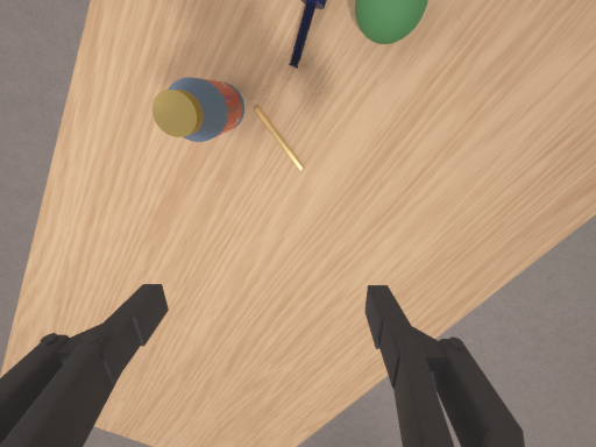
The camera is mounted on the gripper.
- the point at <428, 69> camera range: 26.2 cm
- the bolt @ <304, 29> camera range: 23.9 cm
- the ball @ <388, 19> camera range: 20.4 cm
